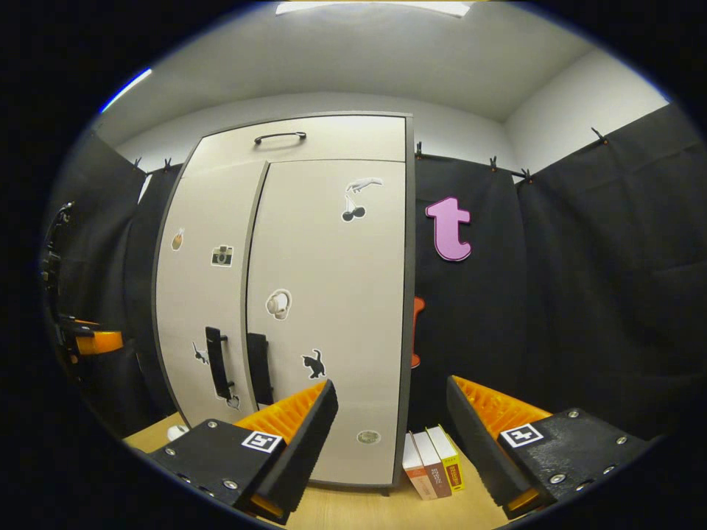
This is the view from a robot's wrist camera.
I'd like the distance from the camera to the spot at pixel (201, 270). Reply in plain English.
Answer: In this image, the depth of the spot at pixel (201, 270) is roughly 37.3 cm.
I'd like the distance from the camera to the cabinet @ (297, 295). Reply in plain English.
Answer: In this image, the depth of the cabinet @ (297, 295) is roughly 37.4 cm.
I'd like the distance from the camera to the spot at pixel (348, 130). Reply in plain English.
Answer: In this image, the depth of the spot at pixel (348, 130) is roughly 47.6 cm.
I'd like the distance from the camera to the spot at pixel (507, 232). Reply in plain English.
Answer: In this image, the depth of the spot at pixel (507, 232) is roughly 101.1 cm.
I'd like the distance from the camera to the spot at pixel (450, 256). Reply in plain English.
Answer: In this image, the depth of the spot at pixel (450, 256) is roughly 96.1 cm.
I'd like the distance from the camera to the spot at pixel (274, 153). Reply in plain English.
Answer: In this image, the depth of the spot at pixel (274, 153) is roughly 45.2 cm.
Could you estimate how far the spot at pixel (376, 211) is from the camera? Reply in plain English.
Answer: From the viewpoint of this photo, the spot at pixel (376, 211) is 41.2 cm away.
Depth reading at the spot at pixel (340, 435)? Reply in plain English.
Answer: The depth at the spot at pixel (340, 435) is 32.3 cm.
